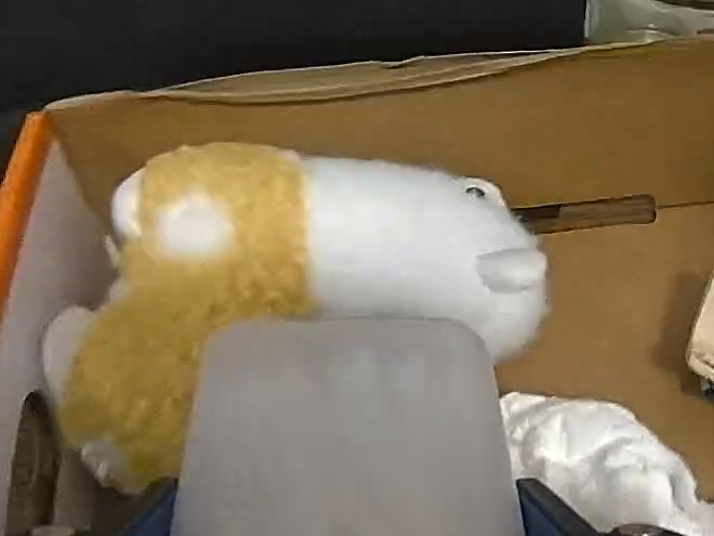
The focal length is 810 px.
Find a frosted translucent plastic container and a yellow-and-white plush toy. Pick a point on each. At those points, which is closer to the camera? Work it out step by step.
Frosted translucent plastic container: at (345, 512), depth ≈ 12.5 cm
Yellow-and-white plush toy: at (291, 263), depth ≈ 20.1 cm
Comparison: 12.5 < 20.1
Closer to the camera: frosted translucent plastic container
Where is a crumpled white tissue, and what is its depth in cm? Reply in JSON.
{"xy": [616, 469], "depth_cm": 17.8}
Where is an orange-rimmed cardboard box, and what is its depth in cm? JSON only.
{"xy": [659, 112], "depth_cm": 23.4}
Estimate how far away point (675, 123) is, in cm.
23.8
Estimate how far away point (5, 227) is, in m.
0.187
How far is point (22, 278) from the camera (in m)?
0.189
